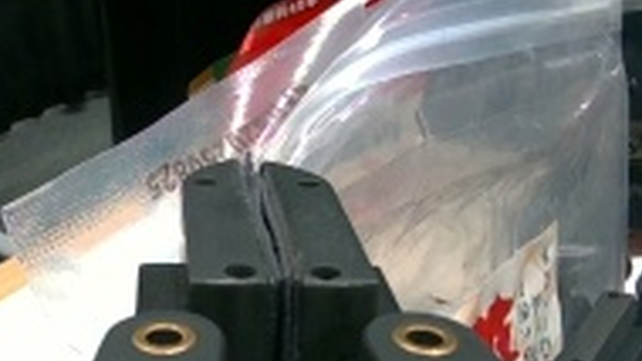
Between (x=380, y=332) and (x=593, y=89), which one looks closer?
(x=380, y=332)

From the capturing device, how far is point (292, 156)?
5.69 inches

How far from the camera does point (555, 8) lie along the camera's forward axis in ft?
0.619

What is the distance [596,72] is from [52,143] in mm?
2530

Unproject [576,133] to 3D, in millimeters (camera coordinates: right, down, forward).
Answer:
(61, -11, 193)

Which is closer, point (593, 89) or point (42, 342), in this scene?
point (593, 89)

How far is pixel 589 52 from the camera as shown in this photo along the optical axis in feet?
0.632

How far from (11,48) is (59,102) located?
11.71 inches

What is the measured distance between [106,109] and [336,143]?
2.807 m

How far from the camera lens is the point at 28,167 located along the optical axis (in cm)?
233.0

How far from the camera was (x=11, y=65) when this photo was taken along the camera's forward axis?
8.329ft

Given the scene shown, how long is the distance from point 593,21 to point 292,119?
0.086 metres

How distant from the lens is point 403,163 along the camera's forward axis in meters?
0.160

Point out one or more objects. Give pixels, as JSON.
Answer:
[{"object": "clear film", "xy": [481, 143]}]

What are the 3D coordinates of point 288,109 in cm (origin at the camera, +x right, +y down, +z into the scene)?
(-0.7, -1.4, 15.3)

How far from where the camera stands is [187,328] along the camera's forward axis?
7.7 cm

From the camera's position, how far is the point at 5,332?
1.623 ft

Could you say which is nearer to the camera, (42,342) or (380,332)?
(380,332)
